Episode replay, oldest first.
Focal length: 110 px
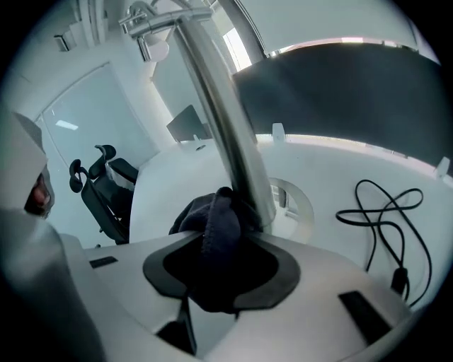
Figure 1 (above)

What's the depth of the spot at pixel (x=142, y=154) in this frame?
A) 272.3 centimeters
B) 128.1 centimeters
B
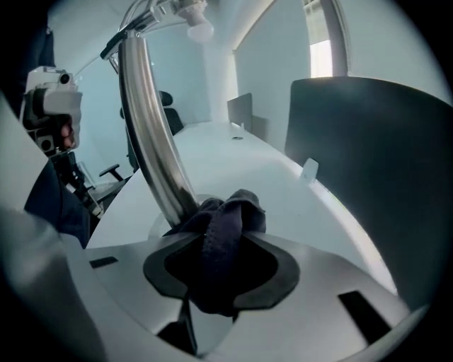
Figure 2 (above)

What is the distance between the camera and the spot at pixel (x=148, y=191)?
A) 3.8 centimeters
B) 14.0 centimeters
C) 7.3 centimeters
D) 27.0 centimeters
D
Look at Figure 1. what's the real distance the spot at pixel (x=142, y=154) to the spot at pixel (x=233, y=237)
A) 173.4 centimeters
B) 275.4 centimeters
A
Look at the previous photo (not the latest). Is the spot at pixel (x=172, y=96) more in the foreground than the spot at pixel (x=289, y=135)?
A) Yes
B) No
B
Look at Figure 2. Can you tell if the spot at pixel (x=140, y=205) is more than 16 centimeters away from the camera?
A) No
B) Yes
B
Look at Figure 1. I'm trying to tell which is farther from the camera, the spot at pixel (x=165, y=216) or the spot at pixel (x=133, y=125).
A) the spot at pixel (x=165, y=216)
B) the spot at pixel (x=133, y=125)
B
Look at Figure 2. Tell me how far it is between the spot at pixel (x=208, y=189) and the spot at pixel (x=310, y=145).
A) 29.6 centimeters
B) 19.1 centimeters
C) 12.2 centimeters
A
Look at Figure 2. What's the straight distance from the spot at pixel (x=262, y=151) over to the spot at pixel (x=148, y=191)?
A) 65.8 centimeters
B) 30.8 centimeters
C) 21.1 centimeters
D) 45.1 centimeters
D
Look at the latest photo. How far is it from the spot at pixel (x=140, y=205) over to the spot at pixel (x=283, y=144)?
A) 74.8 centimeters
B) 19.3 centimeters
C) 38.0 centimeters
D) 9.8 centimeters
A
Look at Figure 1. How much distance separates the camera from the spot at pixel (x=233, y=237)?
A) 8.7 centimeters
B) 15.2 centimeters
A
